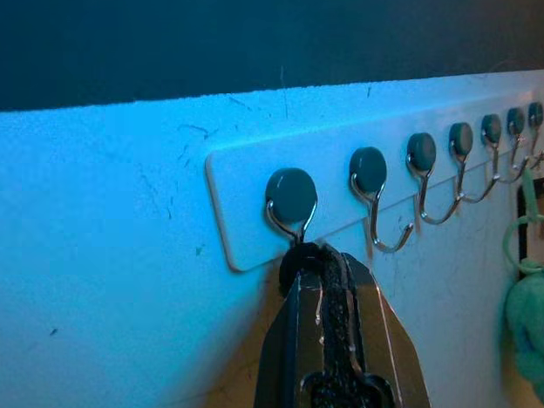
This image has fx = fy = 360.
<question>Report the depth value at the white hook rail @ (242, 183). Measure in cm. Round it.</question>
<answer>about 11 cm</answer>
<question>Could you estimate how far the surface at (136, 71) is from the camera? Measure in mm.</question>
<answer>about 92 mm</answer>
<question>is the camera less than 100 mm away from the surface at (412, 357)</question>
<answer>yes</answer>
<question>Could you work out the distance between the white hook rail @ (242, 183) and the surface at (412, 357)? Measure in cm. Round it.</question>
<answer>about 6 cm</answer>
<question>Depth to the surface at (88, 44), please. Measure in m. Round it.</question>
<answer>about 0.09 m</answer>
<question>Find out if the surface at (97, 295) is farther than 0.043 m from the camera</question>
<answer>yes</answer>
